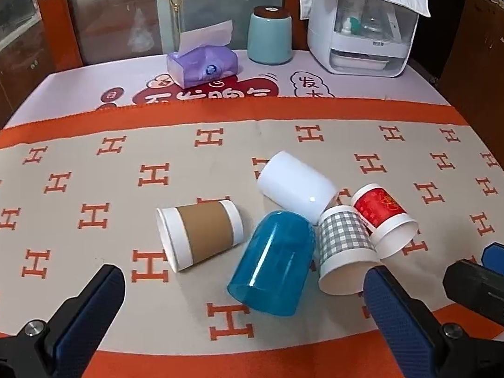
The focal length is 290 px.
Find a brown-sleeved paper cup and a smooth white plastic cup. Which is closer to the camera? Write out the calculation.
Brown-sleeved paper cup: pixel (194, 233), depth ~ 29.7 cm
Smooth white plastic cup: pixel (294, 185), depth ~ 34.5 cm
Depths: 29.7 < 34.5
Closer: brown-sleeved paper cup
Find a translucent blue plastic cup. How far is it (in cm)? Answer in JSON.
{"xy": [269, 278], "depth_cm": 26.5}
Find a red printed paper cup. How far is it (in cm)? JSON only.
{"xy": [387, 229], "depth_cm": 28.7}
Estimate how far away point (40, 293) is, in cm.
28.4
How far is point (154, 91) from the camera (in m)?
0.581
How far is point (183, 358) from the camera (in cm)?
25.3
